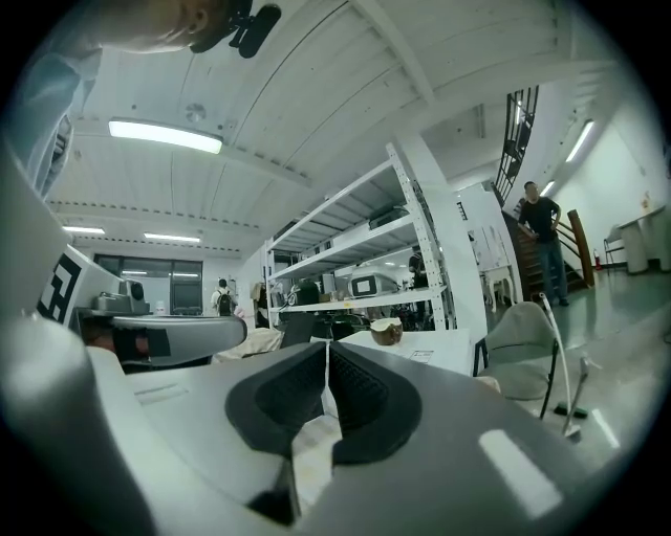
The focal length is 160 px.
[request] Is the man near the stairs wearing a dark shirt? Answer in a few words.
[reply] Yes, he is.
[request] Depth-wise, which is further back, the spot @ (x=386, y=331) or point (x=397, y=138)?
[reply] point (x=397, y=138)
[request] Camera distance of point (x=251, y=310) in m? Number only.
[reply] 4.18
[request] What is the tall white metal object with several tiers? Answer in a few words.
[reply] A shelving unit
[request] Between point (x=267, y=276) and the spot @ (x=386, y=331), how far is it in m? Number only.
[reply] 1.95
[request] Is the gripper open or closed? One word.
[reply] Closed
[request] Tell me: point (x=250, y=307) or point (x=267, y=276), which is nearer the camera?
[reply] point (x=267, y=276)
